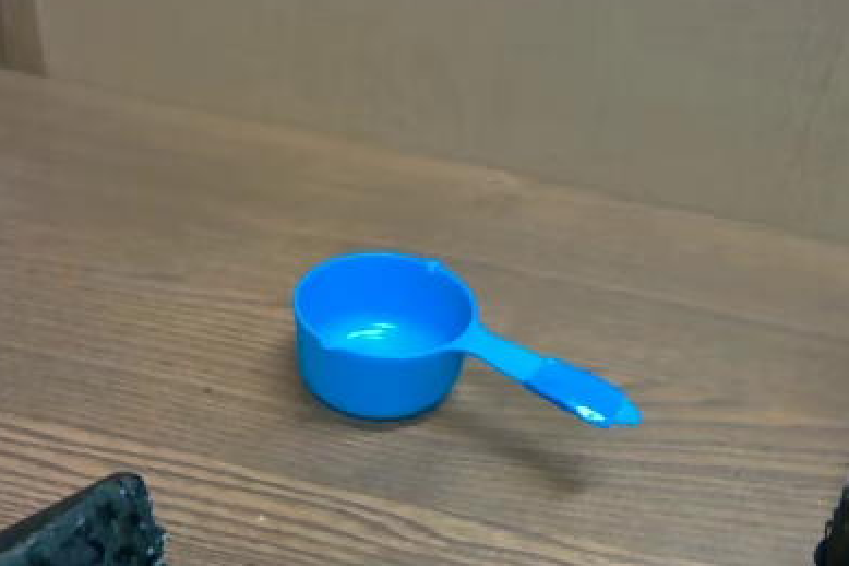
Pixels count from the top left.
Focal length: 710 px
Query: Where does the small blue handled scoop located at 391,333 sit, left or right, with respect to the gripper?
Result: Hmm, left.
Query: tcp to the small blue handled scoop located at 391,333 along the approach axis, how far
Result: 25.9 centimeters in the pointing direction.
